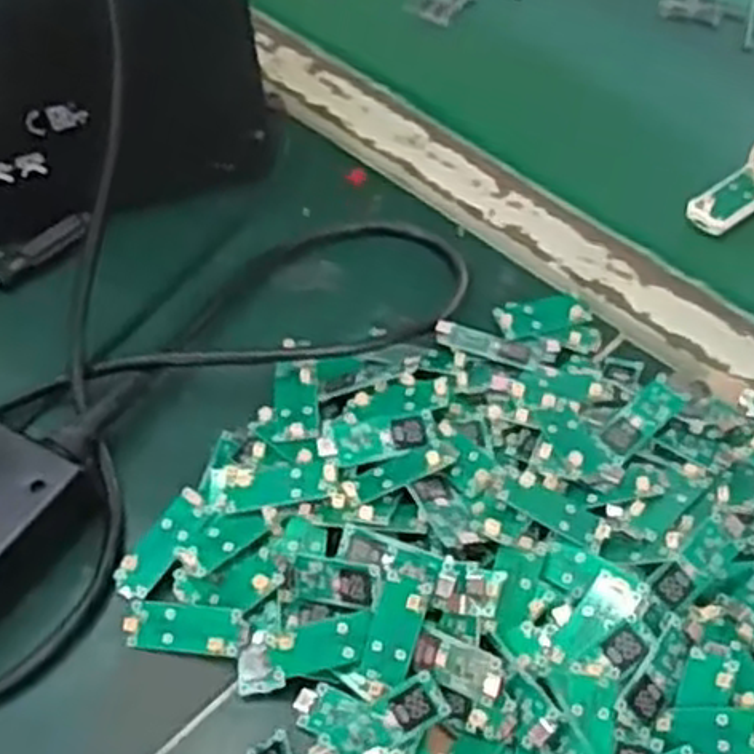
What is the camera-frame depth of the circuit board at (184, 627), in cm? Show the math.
Edges: (122, 622), (245, 634)
Actual span across the line of sight ≈ 5.1 cm
Span in the image = √((245 − 122)² + (634 − 622)²) = 124 px
Focal length ≈ 1040 px
Distance from the camera = focal length × actual span ÷ span in the image = 1040 × 5.1 ÷ 124 = 42.8 cm
